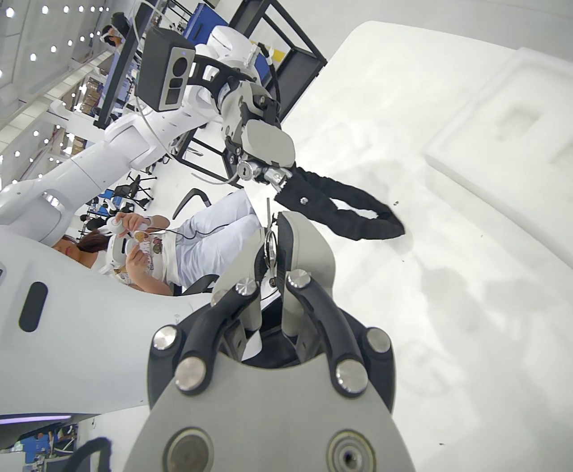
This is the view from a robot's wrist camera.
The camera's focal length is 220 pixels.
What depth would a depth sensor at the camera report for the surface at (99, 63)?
Roughly 479cm.
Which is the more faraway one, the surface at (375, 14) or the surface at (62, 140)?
The surface at (62, 140).
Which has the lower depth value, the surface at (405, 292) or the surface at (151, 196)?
The surface at (405, 292).
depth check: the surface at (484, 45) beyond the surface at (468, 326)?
Yes.
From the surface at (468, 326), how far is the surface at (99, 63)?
Roughly 769cm.
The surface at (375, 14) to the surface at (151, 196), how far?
Roughly 452cm.
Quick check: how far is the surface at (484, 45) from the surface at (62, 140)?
Roughly 737cm.
